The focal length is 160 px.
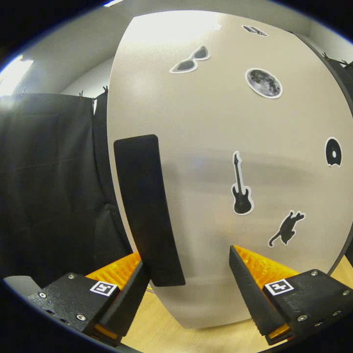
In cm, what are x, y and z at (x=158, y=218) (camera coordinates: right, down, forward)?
(-1.3, 3.5, 11.2)

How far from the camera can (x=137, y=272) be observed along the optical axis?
0.098 metres

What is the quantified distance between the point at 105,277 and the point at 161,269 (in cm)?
5.1

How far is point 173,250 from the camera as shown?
0.376 ft

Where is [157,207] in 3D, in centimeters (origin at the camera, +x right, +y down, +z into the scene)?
(-1.4, 2.5, 11.2)

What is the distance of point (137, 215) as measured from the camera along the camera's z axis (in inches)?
4.42

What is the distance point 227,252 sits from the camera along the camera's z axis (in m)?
0.144

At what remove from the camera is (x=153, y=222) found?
113mm

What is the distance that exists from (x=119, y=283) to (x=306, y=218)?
0.199m

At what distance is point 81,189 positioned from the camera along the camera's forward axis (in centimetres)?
75.0

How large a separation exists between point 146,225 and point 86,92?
136.2 centimetres

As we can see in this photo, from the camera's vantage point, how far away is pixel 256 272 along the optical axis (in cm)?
8.8

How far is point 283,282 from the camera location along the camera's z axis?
57mm

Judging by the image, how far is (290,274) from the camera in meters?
0.068

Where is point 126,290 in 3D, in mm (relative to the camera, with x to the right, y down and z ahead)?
(-34, 81, 72)

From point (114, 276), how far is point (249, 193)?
0.141 metres
